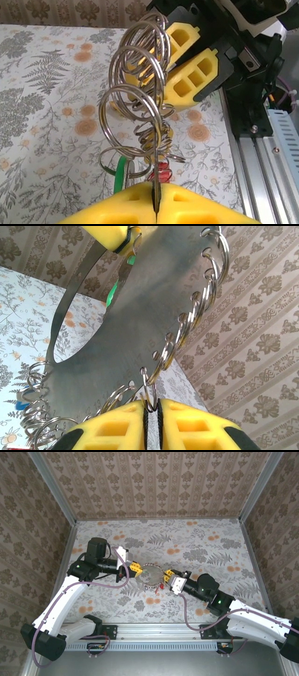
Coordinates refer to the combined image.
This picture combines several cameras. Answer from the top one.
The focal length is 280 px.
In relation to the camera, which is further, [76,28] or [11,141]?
[76,28]

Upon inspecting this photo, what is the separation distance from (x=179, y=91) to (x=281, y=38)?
1.058ft

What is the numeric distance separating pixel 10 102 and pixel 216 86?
0.473 metres

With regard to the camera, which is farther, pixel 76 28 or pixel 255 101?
pixel 76 28

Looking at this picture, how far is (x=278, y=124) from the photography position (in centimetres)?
51.6

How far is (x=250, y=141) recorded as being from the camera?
489mm

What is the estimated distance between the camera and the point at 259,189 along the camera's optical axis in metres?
0.427

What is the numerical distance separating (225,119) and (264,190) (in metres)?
0.146

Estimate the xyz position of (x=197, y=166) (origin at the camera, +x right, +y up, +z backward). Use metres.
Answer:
(0.078, -0.087, -0.452)

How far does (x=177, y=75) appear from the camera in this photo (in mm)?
185

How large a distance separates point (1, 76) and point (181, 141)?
412mm

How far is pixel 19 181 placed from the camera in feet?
1.401

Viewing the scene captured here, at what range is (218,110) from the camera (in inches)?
21.16

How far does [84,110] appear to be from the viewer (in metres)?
0.530

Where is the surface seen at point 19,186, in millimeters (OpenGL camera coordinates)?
(-196, -112, -421)

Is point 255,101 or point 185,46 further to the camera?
point 255,101

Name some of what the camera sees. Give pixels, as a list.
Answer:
- rings [138, 82]
- green key [118, 176]

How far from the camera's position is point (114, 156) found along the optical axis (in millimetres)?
462
